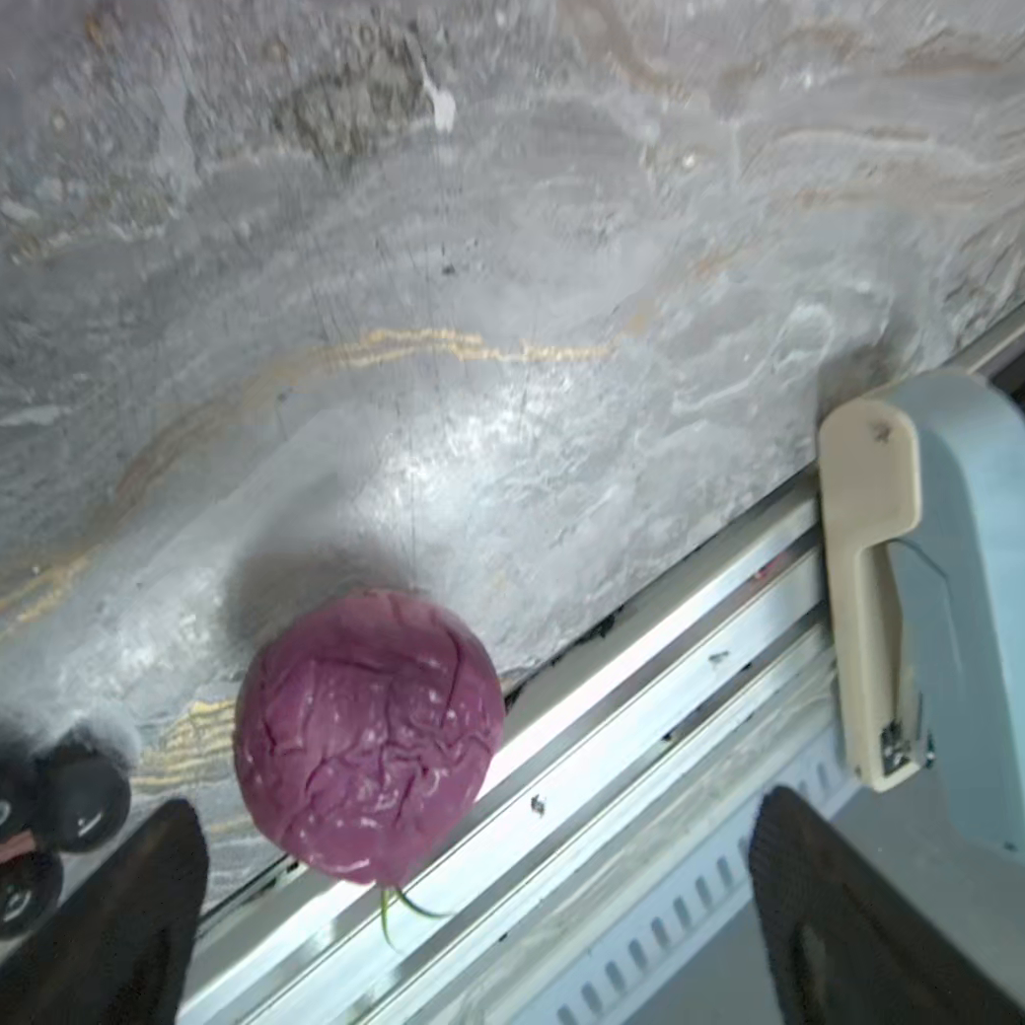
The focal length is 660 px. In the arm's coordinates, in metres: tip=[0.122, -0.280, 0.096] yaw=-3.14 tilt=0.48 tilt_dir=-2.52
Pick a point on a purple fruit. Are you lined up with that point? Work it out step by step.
Purple fruit: pixel (368, 742)
Spot straight below the gripper: (394, 696)
Offset right in the image ≈ -0.006 m
Offset up in the image ≈ -0.007 m
Image right, in the arm's axes = (cos(yaw), sin(yaw)) = (cos(-3.14), sin(-3.14)) = (-1.000, -0.002)
Image up, in the arm's axes = (-sin(yaw), cos(yaw)) = (0.002, -1.000)
Move = offset right × image right + offset up × image up = -0.006 × (-1.000, -0.002) + (-0.007) × (0.002, -1.000) = (0.006, 0.007) m
Target = tip + move = (0.122, -0.280) + (0.006, 0.007) = (0.128, -0.273) m
Distance to move = √(0.006² + 0.007²) = 0.009 m
Lined up (within 0.02 m)? 0.009 < 0.02, so yes
